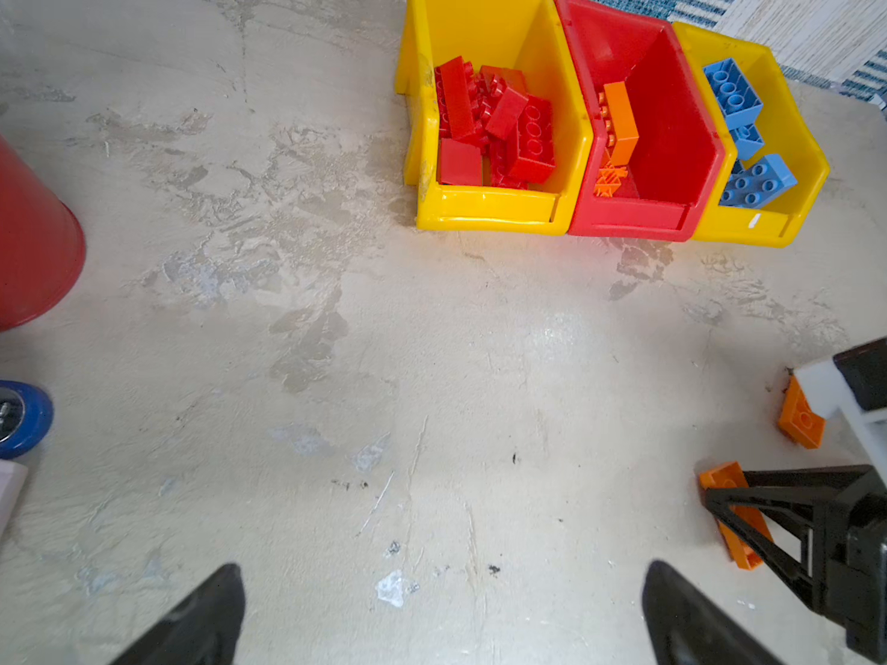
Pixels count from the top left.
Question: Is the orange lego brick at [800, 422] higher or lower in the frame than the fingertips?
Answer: Higher.

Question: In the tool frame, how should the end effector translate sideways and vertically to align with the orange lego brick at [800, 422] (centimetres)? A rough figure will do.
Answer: Right by 29cm and down by 11cm.

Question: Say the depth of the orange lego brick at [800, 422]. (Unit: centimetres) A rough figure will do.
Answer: 33cm.

